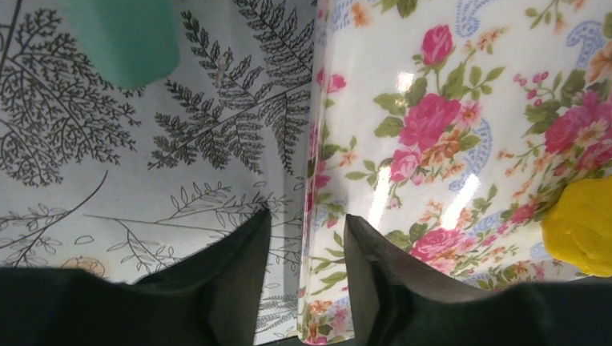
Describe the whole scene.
Two dark gripper fingers reach in from the bottom over a pale surface printed with dark fern-like leaves. On the right is a glossy white board or tray covered in pink and orange flowers, with a yellow lump at its right side. A smooth green object is partly in view at the top left.
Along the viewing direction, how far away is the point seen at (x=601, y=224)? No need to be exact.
171 mm.
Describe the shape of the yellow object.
A rounded, slightly irregular lump
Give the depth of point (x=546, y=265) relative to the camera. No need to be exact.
245 mm.
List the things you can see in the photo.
A glossy flower-patterned board or tray, a yellow lump, a green object, a pale surface printed with leaves, and two dark gripper fingers.
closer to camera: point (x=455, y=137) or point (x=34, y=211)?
Point (x=34, y=211).
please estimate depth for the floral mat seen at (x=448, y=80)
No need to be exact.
128 mm.
